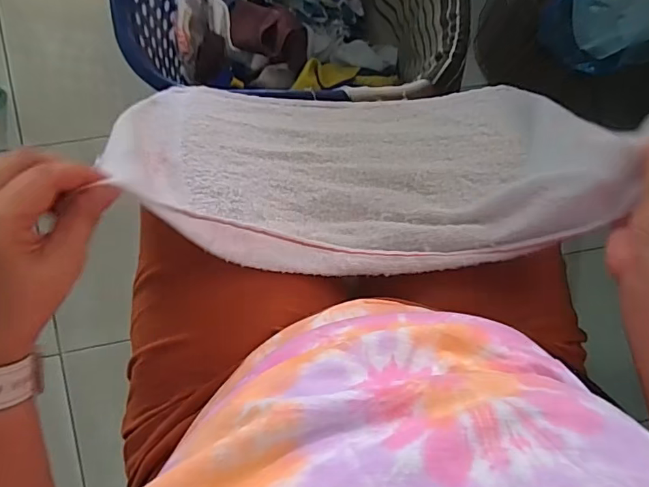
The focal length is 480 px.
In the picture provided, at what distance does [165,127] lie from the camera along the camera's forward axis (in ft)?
1.681

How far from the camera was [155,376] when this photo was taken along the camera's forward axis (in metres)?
0.446

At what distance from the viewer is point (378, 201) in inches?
20.25

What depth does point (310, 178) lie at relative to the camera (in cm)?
52.0

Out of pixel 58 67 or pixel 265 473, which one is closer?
pixel 265 473

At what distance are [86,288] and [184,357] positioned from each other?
62.2cm

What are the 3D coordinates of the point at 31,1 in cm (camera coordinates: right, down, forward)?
(-55.9, -46.1, 99.7)

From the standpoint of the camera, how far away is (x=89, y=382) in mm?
954

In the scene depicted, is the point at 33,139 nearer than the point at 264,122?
No

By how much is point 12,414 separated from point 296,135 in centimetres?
36.7

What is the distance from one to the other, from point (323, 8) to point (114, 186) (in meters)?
0.596

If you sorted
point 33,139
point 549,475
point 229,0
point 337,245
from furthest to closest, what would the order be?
point 33,139, point 229,0, point 337,245, point 549,475

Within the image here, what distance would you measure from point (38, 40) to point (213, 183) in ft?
2.495

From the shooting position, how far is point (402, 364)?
0.287 m

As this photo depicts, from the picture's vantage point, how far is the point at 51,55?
3.306 ft

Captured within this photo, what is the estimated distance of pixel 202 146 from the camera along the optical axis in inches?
19.90

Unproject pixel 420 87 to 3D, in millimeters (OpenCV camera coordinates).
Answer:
(123, -197, 617)

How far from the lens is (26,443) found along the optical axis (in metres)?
0.341

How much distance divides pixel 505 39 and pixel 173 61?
0.624 metres

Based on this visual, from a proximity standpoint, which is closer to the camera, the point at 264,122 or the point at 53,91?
the point at 264,122

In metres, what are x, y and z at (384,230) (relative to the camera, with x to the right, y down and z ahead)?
(0.062, -0.013, 0.489)

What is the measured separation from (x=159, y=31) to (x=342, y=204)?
0.463 metres

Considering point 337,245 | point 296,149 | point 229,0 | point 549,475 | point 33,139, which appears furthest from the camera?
point 33,139
